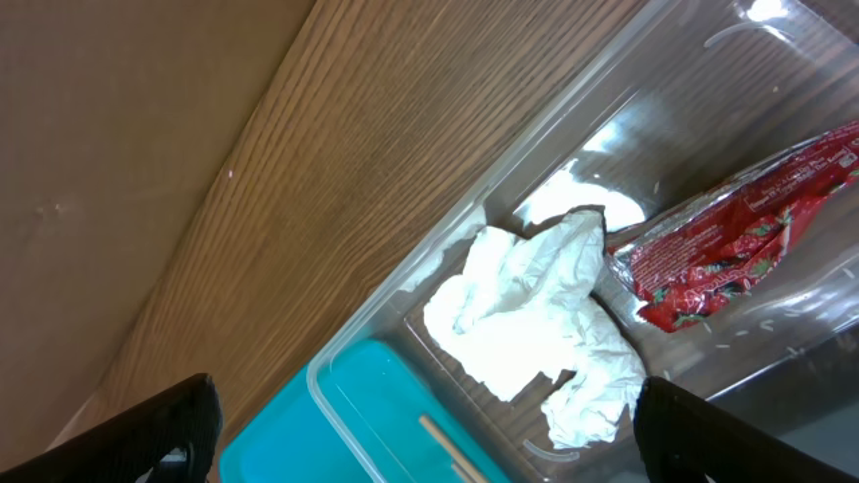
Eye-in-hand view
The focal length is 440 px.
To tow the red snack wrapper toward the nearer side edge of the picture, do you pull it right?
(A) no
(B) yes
(B) yes
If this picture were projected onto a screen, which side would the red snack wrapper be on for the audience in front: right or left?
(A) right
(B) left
(A) right
